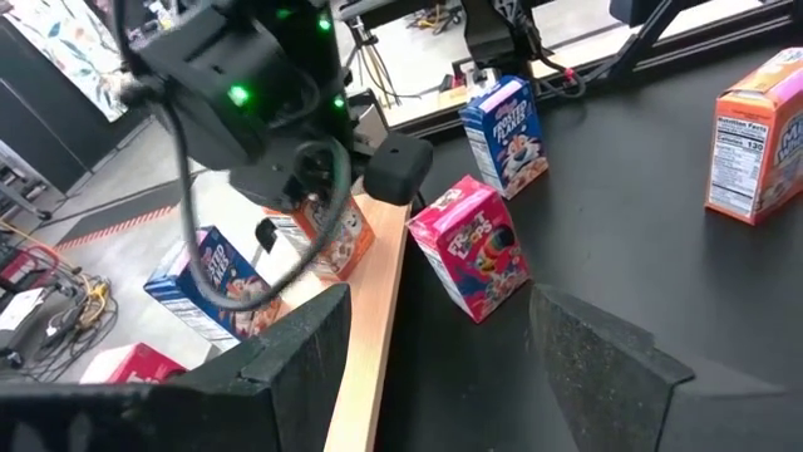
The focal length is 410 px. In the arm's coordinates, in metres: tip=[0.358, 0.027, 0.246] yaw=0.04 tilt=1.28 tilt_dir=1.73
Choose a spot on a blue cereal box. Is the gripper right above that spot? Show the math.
Blue cereal box: at (499, 118)
Going straight down, the gripper lands: below the picture
Gap right in the picture ≈ 0.050 m
Gap up in the picture ≈ 0.347 m
Picture right, in the arm's axes = (cos(yaw), sin(yaw)) = (cos(0.04), sin(0.04)) = (0.999, 0.040)
Picture up, in the arm's axes = (-sin(yaw), cos(yaw)) = (-0.040, 0.999)
Move = gap right × picture right + gap up × picture up = 0.050 × (0.999, 0.040) + 0.347 × (-0.040, 0.999) = (0.036, 0.349) m
New position = tip + move = (0.358, 0.027) + (0.036, 0.349) = (0.394, 0.376) m
Distance to move = √(0.036² + 0.349²) = 0.351 m
Lined up (within 0.02 m)? 0.351 ≥ 0.02, so no
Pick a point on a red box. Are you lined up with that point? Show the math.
Red box: at (464, 234)
Going straight down, the gripper lands: below the picture
Gap right in the picture ≈ -0.012 m
Gap up in the picture ≈ 0.189 m
Picture right, in the arm's axes = (cos(yaw), sin(yaw)) = (cos(0.04), sin(0.04)) = (0.999, 0.040)
Picture up, in the arm's axes = (-sin(yaw), cos(yaw)) = (-0.040, 0.999)
Move = gap right × picture right + gap up × picture up = -0.012 × (0.999, 0.040) + 0.189 × (-0.040, 0.999) = (-0.020, 0.188) m
New position = tip + move = (0.358, 0.027) + (-0.020, 0.188) = (0.338, 0.215) m
Distance to move = √((-0.020)² + 0.188²) = 0.189 m
Lined up (within 0.02 m)? 0.189 ≥ 0.02, so no
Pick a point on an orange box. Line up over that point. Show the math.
Orange box: at (757, 158)
Going straight down, the gripper lands: below the picture
Gap right in the picture ≈ 0.218 m
Gap up in the picture ≈ 0.205 m
Picture right, in the arm's axes = (cos(yaw), sin(yaw)) = (cos(0.04), sin(0.04)) = (0.999, 0.040)
Picture up, in the arm's axes = (-sin(yaw), cos(yaw)) = (-0.040, 0.999)
Move = gap right × picture right + gap up × picture up = 0.218 × (0.999, 0.040) + 0.205 × (-0.040, 0.999) = (0.210, 0.214) m
New position = tip + move = (0.358, 0.027) + (0.210, 0.214) = (0.568, 0.241) m
Distance to move = √(0.210² + 0.214²) = 0.300 m
Lined up before the move (within 0.02 m)? 0.300 ≥ 0.02, so no
